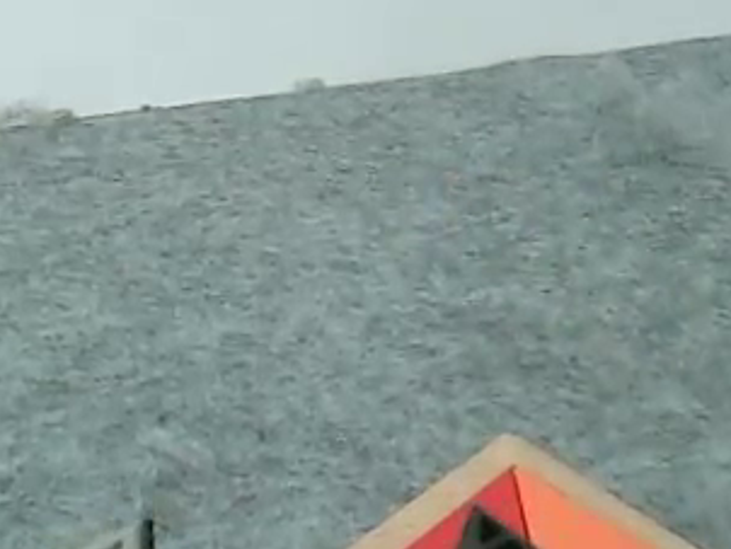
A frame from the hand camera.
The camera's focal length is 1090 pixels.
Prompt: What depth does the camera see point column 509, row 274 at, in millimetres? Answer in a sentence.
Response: Measured from the camera, point column 509, row 274 is 359 mm away.

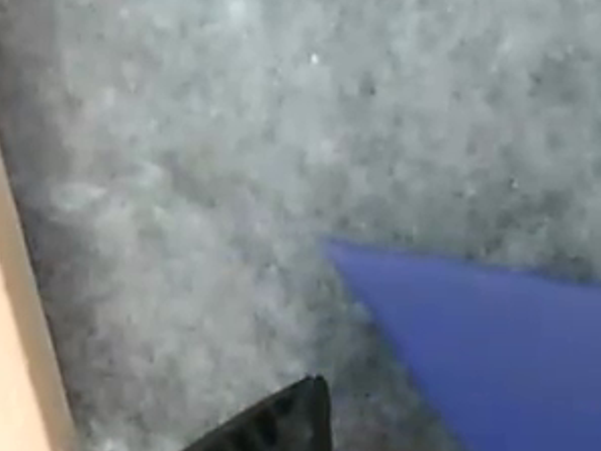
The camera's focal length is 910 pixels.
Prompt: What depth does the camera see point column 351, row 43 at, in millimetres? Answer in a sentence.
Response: Measured from the camera, point column 351, row 43 is 116 mm away.

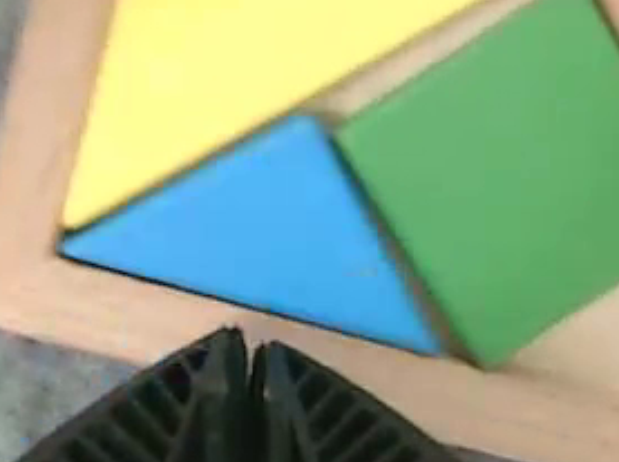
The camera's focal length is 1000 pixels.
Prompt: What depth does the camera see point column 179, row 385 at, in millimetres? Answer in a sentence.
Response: Measured from the camera, point column 179, row 385 is 118 mm away.

